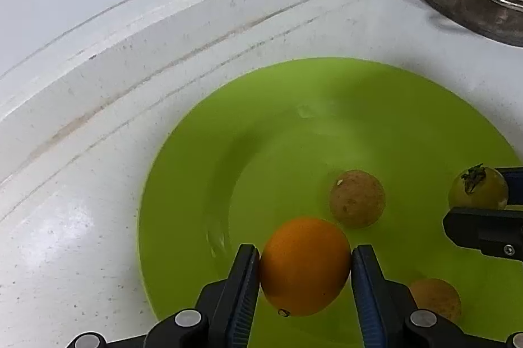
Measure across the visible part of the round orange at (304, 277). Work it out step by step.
True span: about 3.5 cm
Opposite edges: (304, 217), (304, 315)
Span in pixels = 315 - 217 = 98 px
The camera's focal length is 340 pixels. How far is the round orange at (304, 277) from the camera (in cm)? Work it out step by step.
Depth = focal length * true span / span in pixels = 340 * 3.5 / 98 = 12.1 cm
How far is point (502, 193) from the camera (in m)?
0.138
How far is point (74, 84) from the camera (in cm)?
19.3
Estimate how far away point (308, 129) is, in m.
0.212
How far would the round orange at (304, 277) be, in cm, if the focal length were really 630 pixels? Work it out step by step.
Depth = focal length * true span / span in pixels = 630 * 3.5 / 98 = 22.5 cm
